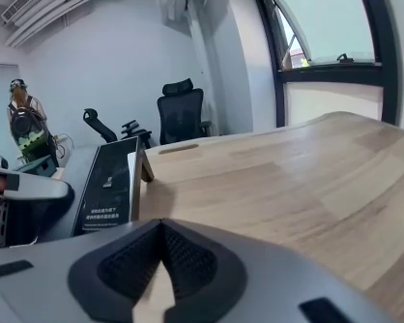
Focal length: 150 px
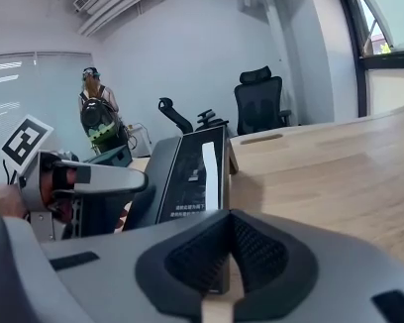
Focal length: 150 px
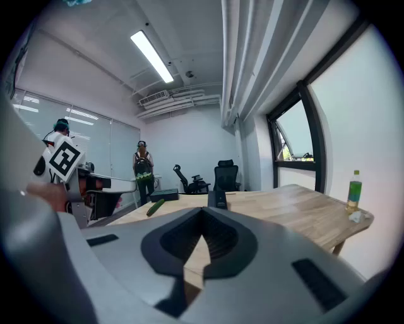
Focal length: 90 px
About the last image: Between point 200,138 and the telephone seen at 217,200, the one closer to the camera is the telephone seen at 217,200.
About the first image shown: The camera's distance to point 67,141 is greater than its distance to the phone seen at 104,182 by 1.46 m.
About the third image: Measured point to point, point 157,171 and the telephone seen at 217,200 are 2.88 m apart.
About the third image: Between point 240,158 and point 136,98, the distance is 3.73 m.
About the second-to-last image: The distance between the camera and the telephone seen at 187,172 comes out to 0.18 m.
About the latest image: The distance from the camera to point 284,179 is 1.21 m.
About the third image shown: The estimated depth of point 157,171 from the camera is 2.99 m.
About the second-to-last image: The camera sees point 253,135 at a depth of 0.41 m.
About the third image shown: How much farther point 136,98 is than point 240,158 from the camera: 0.42 m.
